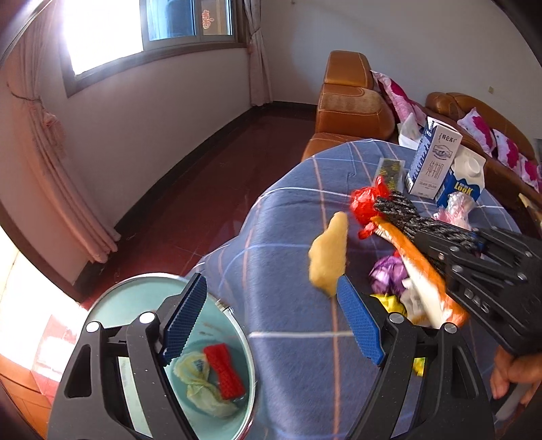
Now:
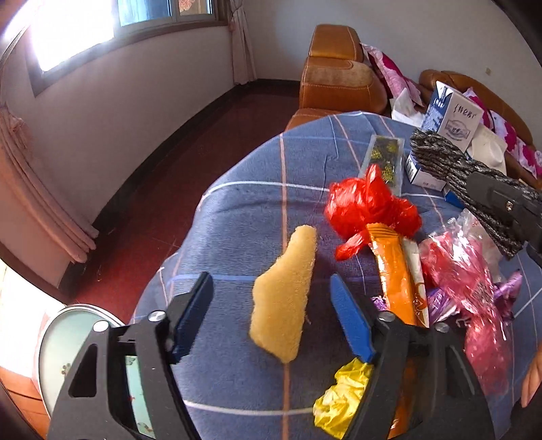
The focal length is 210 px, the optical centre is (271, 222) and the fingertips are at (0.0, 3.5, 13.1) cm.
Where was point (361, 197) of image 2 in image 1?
[373, 196]
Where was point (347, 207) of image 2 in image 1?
[365, 202]
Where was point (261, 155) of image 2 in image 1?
[302, 170]
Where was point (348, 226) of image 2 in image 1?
[366, 216]
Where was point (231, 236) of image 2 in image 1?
[290, 220]
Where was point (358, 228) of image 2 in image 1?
[372, 218]
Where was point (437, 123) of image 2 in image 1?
[427, 148]
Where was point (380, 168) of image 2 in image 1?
[386, 181]
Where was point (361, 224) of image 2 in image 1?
[374, 214]
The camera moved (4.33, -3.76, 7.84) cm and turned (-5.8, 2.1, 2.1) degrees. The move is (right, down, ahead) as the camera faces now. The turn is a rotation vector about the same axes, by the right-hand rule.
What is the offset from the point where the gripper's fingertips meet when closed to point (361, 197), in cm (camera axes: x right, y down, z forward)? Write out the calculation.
Same point in image 1: (373, 196)
Lens distortion: too large to triangulate
Depth by eye ≈ 13.9 cm
Right of the camera ≈ 6.4 cm
Down from the camera ≈ -1.8 cm
Offset = (right, down, depth) − fingertips = (6.4, -1.8, 13.9) − (0.0, 3.5, 13.1) = (6.4, -5.3, 0.8) cm
Between the fingers? no
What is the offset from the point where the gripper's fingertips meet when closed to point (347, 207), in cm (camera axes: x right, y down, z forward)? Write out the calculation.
Same point in image 1: (365, 202)
Lens distortion: small
With the camera's turn undone = (365, 202) rotated by (5.8, -2.1, -2.1) degrees = (356, 177)
Disparity in y = 177 − 207 = -30 px
Pixels from centre = 177 − 222 = -45 px
Depth = (focal length × move down − pixels from centre × move ahead) ÷ disparity = (210 × (-3.76) − (-45) × 7.84) ÷ (-30) = (-789.6 − (-352.8)) ÷ (-30) = -436.8 ÷ (-30) = 14.6 cm
Right of the camera ≈ 5.5 cm
Down from the camera ≈ -1.1 cm
Offset = (right, down, depth) − fingertips = (5.5, -1.1, 14.6) − (0.0, 3.5, 13.1) = (5.5, -4.6, 1.5) cm
Between the fingers? no
